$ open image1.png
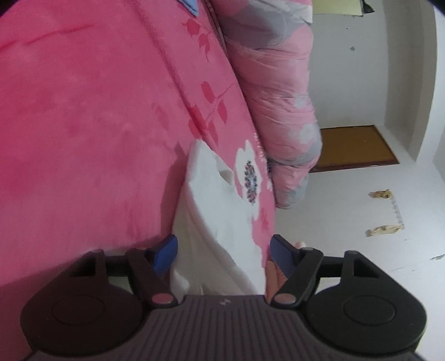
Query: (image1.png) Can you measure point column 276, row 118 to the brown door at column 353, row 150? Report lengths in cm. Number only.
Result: 204.3
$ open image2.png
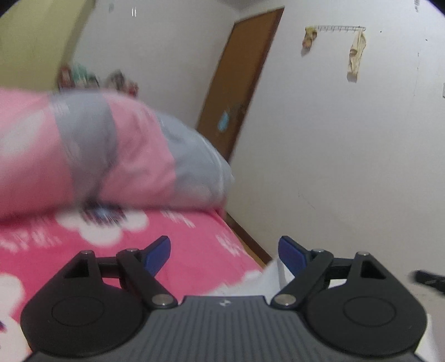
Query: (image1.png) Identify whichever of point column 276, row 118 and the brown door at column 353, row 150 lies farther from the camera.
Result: brown door at column 353, row 150
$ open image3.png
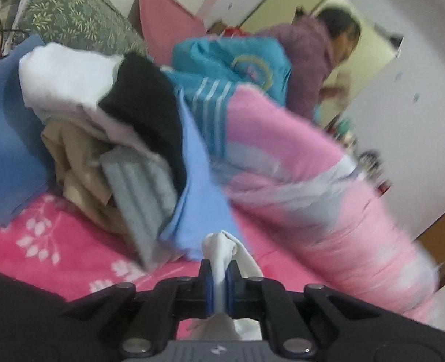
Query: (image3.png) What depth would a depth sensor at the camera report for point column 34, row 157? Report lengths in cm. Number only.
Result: 27.5
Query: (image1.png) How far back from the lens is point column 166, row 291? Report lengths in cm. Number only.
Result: 6.4
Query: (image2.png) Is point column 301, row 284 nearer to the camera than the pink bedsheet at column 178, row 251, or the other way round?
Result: point column 301, row 284
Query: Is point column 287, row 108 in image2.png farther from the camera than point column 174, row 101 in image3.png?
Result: Yes.
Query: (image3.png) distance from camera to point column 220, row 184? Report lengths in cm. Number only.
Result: 62.2
